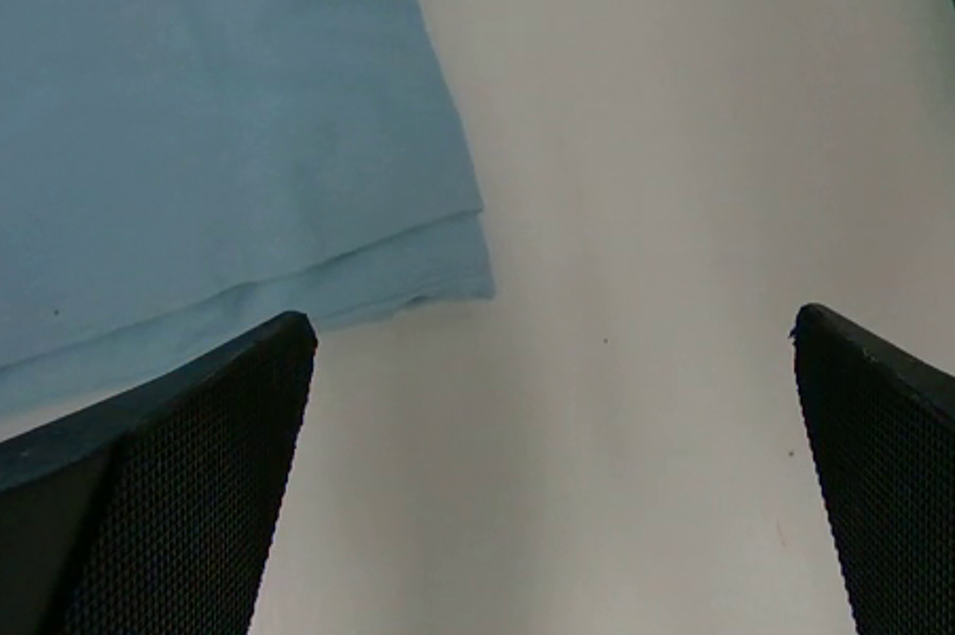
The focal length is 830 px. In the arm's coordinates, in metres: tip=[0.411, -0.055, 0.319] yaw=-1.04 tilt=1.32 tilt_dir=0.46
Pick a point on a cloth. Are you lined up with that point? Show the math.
Cloth: pixel (164, 123)
Where the gripper would land if it went straight down: (402, 504)
Gap right in the picture ≈ -0.138 m
Gap up in the picture ≈ 0.180 m
Picture right, in the arm's axes = (cos(yaw), sin(yaw)) = (cos(-1.04), sin(-1.04)) = (0.506, -0.862)
Picture up, in the arm's axes = (-sin(yaw), cos(yaw)) = (0.862, 0.506)
Move = gap right × picture right + gap up × picture up = -0.138 × (0.506, -0.862) + 0.180 × (0.862, 0.506) = (0.085, 0.210) m
Goal = tip + move = (0.411, -0.055) + (0.085, 0.210) = (0.496, 0.155) m
Distance to move = √(0.085² + 0.210²) = 0.227 m
Lined up (within 0.02 m)? 0.227 ≥ 0.02, so no
